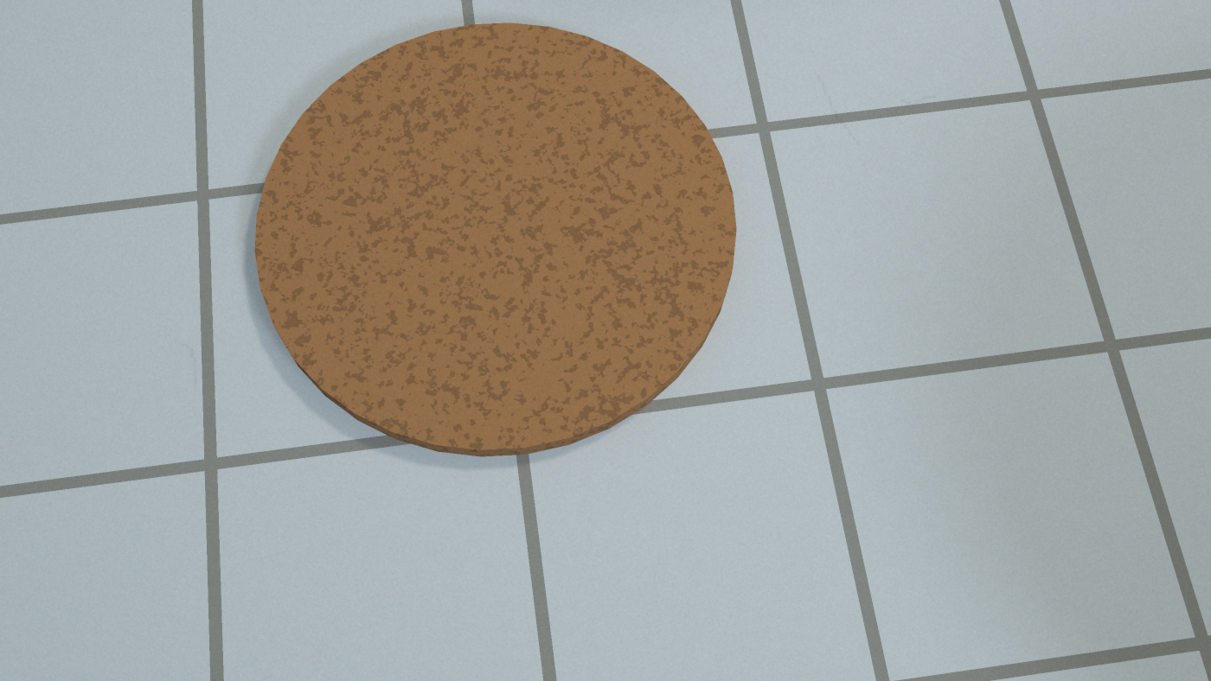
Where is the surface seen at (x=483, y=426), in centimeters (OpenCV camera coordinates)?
(-2.3, 1.6, 25.6)

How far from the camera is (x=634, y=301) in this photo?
0.266 m

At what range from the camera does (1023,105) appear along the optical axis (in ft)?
0.946

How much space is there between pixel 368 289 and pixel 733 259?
0.072 metres

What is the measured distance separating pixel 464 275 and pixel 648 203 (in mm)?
40

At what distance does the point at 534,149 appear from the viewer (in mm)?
279

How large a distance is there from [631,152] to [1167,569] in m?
0.129

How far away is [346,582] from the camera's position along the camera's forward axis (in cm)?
24.8

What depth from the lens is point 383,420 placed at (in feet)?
0.840

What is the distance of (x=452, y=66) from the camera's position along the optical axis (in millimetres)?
287

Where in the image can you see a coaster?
(496, 238)

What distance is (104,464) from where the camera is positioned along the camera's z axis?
25.7 cm

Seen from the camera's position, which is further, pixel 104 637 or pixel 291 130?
pixel 291 130

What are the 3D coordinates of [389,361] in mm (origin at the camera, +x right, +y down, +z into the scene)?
(-41, 4, 261)

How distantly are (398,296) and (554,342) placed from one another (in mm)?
32

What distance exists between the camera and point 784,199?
279mm

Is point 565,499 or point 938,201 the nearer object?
point 565,499

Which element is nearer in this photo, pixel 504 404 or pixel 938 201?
pixel 504 404
